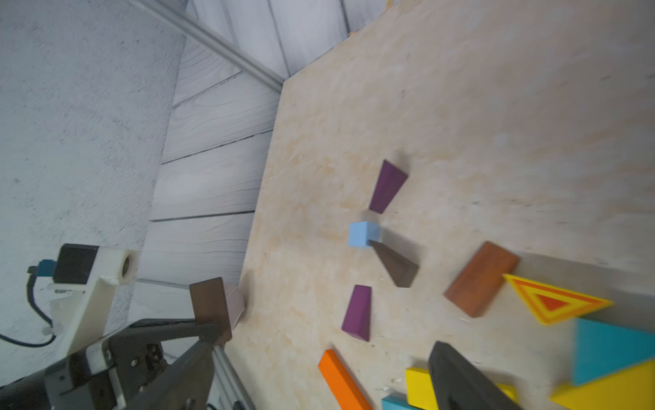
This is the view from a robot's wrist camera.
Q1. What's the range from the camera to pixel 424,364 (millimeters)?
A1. 240 mm

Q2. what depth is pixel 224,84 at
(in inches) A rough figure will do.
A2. 23 in

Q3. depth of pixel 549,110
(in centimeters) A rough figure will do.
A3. 20 cm

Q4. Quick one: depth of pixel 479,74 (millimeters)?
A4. 252 mm

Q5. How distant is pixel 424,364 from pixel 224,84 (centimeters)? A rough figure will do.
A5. 68 cm

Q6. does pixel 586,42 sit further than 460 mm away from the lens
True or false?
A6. false

